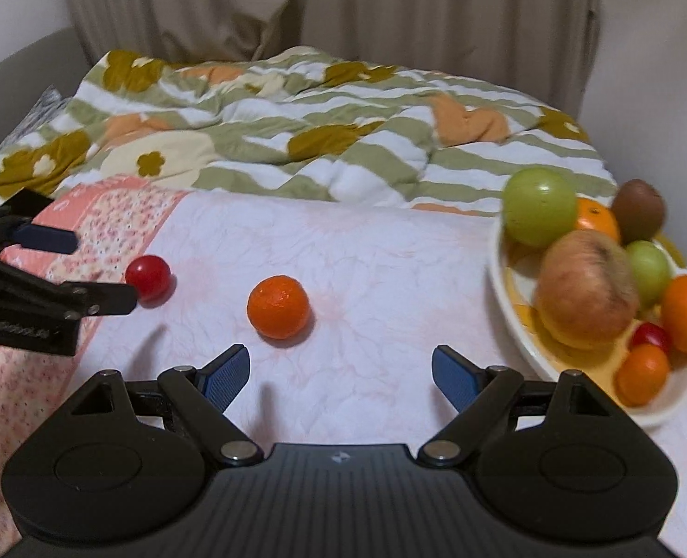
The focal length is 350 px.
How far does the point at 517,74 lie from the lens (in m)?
1.064

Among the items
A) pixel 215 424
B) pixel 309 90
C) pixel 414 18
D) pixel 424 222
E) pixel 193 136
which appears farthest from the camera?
pixel 414 18

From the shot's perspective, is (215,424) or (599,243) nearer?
(215,424)

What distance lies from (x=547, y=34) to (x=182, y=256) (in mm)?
1399

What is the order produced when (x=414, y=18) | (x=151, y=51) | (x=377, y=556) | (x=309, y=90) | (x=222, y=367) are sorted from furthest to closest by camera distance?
1. (x=151, y=51)
2. (x=414, y=18)
3. (x=309, y=90)
4. (x=222, y=367)
5. (x=377, y=556)

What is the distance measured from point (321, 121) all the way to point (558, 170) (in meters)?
0.552

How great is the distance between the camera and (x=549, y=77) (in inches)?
39.65

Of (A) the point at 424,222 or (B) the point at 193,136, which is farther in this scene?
(B) the point at 193,136

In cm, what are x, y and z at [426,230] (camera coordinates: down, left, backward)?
(-3.7, -6.4, -26.0)

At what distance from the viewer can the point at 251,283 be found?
22.8 centimetres

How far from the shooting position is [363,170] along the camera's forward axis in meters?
0.543

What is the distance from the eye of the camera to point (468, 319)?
209mm

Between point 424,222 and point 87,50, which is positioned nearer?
point 424,222

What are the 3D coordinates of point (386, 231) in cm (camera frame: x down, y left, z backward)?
(-3.6, -3.2, -25.9)

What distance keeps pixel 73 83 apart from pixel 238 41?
0.796 meters

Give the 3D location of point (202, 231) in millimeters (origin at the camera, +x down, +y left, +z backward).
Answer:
(-38, 113, -260)

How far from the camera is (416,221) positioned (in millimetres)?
266

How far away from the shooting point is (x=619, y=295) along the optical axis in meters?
0.142

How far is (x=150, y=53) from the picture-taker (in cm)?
105.9

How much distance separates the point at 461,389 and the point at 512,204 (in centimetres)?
14.1

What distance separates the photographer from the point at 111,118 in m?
0.718

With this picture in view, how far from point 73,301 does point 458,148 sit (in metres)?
0.746

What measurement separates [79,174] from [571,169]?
1158 millimetres
